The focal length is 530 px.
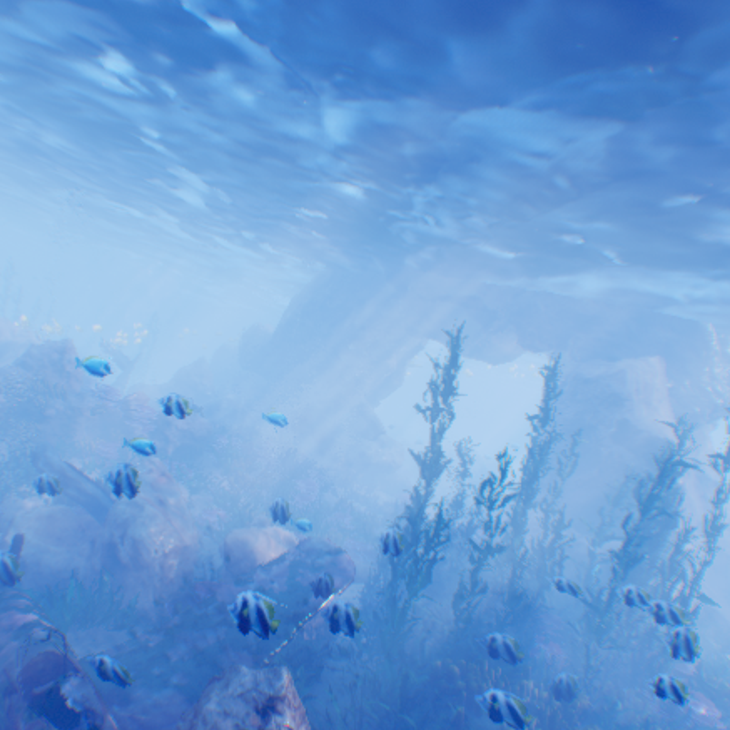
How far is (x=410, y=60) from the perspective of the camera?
11289mm

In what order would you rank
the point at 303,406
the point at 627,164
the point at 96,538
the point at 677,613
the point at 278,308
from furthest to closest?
the point at 278,308
the point at 303,406
the point at 627,164
the point at 96,538
the point at 677,613

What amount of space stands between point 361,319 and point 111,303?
150 ft

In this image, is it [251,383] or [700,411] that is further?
[251,383]

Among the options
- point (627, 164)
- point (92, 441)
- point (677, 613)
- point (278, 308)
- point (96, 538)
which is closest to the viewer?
point (677, 613)

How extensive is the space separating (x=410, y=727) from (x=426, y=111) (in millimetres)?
13099

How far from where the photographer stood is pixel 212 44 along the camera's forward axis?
12.3 m

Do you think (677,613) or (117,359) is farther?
(117,359)

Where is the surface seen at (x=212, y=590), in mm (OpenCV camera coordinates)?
(-3501, 5166, 11465)

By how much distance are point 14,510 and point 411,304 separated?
21694 millimetres

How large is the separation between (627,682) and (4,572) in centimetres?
1499

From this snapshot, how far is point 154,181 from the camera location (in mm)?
24629

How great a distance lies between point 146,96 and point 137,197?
14472mm

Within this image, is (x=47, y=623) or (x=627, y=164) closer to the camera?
(x=47, y=623)

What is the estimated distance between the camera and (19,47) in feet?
47.8

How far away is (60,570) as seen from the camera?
38.7 ft

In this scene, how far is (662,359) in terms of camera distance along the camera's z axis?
2467cm

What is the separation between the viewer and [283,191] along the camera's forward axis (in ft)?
70.1

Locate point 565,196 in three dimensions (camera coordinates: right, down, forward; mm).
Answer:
(5271, -4469, 15737)

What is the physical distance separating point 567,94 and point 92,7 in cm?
1022

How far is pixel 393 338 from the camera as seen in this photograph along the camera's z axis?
32223 millimetres

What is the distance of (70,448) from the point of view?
18.9 m

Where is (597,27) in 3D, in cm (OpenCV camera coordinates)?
(352, -521, 938)
